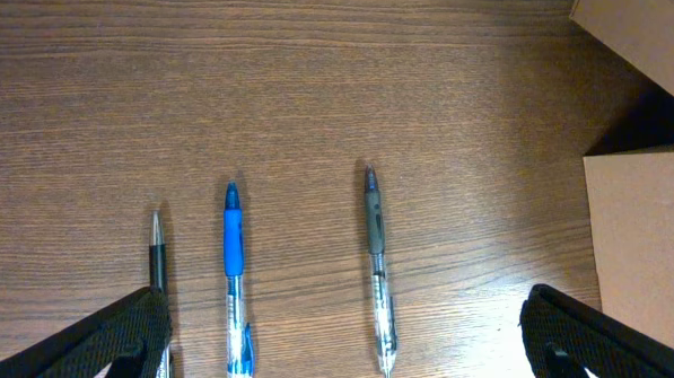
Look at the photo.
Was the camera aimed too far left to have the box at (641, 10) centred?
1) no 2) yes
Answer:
2) yes
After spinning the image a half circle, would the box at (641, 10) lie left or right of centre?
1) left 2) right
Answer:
1) left
